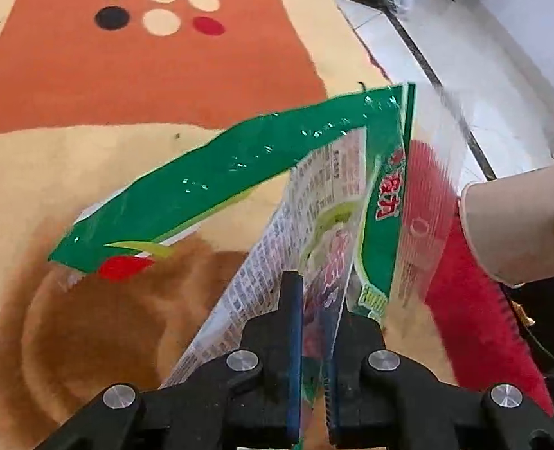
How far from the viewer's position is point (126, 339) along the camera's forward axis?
0.523 feet

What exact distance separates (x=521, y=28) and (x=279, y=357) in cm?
325.9

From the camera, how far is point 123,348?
0.515 feet

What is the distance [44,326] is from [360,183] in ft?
0.467

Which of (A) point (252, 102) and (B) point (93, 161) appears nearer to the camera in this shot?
(B) point (93, 161)

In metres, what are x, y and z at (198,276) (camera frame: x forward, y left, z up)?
(0.189, 0.038, -0.025)

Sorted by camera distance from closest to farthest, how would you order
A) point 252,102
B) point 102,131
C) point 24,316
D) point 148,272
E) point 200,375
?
1. point 200,375
2. point 24,316
3. point 148,272
4. point 102,131
5. point 252,102

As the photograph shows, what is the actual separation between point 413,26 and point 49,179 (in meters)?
2.153

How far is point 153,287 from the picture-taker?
0.581ft

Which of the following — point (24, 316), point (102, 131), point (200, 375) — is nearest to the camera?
point (200, 375)

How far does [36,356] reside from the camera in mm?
139

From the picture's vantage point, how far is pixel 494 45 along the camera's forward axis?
241.7 cm

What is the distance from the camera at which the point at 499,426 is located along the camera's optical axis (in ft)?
0.187

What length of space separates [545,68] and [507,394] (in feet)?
9.953

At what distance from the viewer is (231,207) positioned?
0.215 metres

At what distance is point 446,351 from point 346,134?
0.570ft

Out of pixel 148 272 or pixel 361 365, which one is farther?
pixel 148 272

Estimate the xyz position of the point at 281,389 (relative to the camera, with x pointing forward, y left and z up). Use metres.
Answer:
(0.075, -0.001, -0.033)

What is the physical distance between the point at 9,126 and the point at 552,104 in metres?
2.928

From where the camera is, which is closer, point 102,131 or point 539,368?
point 102,131

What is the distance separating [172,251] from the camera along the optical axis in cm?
18.9

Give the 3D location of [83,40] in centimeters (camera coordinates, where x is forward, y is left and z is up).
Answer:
(23.5, 14.1, 12.6)

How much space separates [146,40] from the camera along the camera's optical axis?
0.844 feet
